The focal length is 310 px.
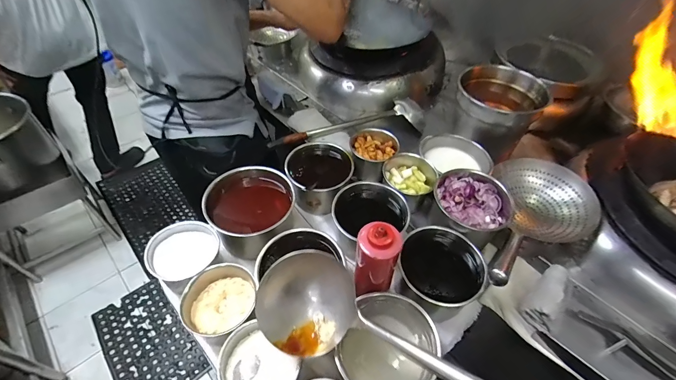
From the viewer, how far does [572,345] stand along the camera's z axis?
53.6cm

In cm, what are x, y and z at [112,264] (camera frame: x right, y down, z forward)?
(-108.9, 35.8, 152.3)

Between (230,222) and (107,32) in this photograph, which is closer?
(230,222)

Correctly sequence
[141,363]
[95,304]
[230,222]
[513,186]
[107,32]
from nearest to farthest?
[230,222] < [107,32] < [513,186] < [141,363] < [95,304]

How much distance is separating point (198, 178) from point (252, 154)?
0.572 feet

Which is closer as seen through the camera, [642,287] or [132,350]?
[642,287]

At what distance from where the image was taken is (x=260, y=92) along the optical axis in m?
1.02

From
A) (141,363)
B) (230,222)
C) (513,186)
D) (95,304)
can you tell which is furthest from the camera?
(95,304)

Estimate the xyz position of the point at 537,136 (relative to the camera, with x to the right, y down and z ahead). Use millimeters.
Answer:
(658, -175, 1020)

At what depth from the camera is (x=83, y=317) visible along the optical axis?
4.458 ft

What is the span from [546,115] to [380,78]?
2.132ft

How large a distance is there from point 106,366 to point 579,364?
1.56 meters

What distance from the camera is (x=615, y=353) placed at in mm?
533

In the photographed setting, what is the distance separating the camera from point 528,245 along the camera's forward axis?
2.239ft

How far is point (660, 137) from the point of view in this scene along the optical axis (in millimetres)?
801

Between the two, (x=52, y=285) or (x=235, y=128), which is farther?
(x=52, y=285)

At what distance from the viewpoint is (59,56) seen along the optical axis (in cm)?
139.1

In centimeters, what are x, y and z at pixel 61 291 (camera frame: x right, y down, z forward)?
(-123.1, 45.2, 141.0)

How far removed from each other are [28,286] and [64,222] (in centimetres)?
31.8

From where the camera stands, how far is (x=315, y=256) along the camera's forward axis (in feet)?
1.55

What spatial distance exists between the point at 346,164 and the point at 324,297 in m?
0.36

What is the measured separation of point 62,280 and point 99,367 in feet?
1.55

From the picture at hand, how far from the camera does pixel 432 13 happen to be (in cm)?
159.3
